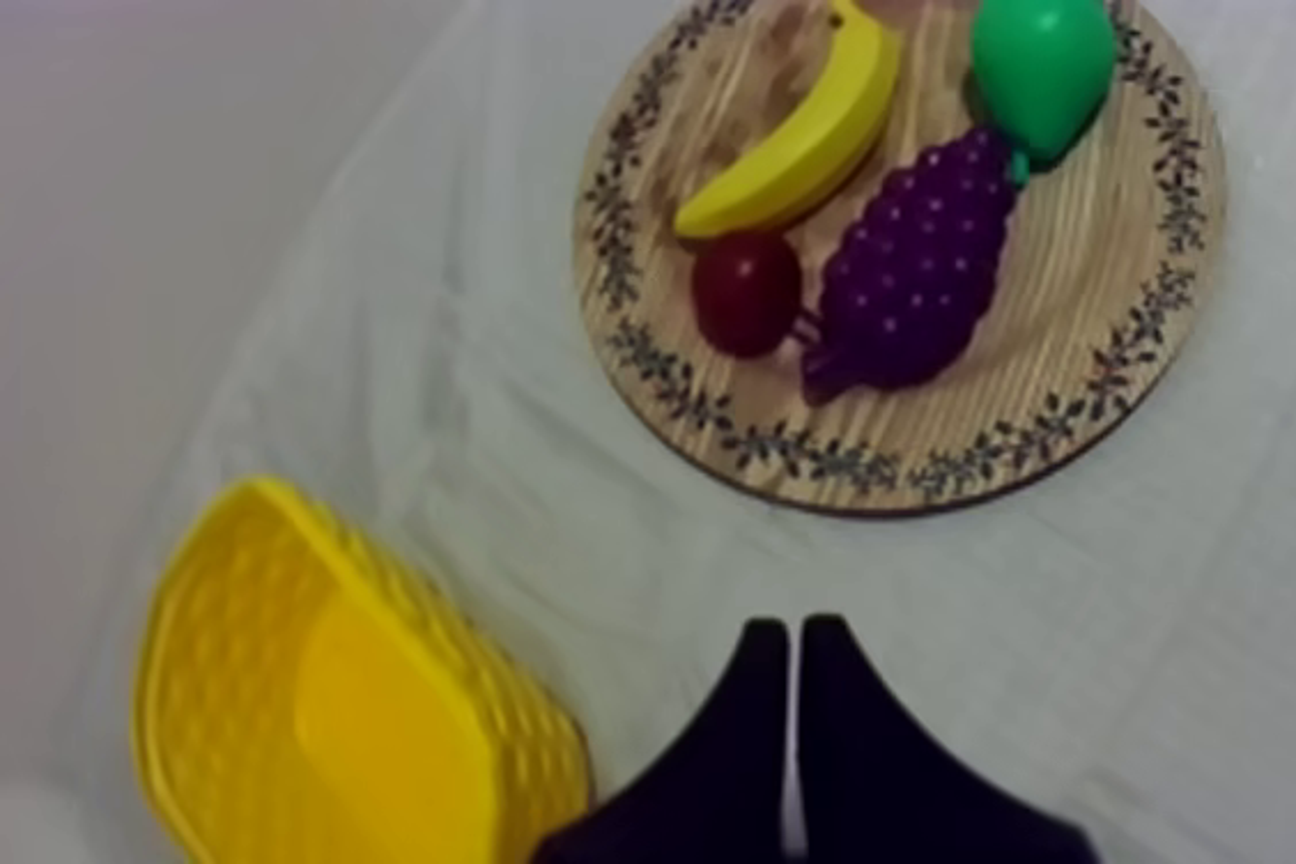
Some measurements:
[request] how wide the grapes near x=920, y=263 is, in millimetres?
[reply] 71mm
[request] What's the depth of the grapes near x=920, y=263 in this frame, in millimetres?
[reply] 373mm
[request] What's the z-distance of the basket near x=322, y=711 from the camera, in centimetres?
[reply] 44.5cm
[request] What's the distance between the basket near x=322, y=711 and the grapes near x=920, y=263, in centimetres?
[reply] 40.1cm
